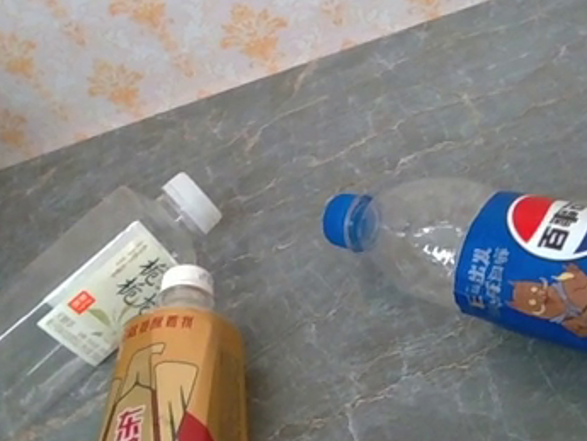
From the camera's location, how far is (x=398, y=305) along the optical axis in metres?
0.352

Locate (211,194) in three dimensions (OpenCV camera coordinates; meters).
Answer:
(-0.060, -0.018, 0.494)

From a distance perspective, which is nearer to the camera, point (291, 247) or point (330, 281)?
point (330, 281)

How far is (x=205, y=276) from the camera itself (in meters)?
0.382

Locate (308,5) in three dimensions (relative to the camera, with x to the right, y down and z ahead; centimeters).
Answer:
(1.2, -16.8, 52.9)

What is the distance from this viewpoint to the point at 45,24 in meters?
0.573

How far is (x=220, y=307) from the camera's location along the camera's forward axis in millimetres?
411

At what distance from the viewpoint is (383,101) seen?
0.476 m

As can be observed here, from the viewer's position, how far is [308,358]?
356mm

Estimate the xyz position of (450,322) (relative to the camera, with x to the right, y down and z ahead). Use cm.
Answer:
(7.8, 5.1, 33.1)

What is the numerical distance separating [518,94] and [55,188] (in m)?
0.409

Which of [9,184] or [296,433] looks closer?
[296,433]

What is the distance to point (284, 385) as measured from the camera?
351mm

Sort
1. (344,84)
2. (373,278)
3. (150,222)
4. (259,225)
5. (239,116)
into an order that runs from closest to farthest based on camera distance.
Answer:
1. (373,278)
2. (150,222)
3. (259,225)
4. (344,84)
5. (239,116)

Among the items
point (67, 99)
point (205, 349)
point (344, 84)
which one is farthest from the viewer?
point (67, 99)

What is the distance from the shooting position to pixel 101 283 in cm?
39.3

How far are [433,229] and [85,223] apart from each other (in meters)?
0.217

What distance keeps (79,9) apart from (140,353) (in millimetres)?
351

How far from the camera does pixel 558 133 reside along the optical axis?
15.03 inches

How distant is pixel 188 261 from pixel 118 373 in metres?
0.116

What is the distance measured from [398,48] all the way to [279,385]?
0.929ft

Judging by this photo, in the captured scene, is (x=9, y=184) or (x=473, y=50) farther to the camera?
(x=9, y=184)

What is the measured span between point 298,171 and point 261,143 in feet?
0.181
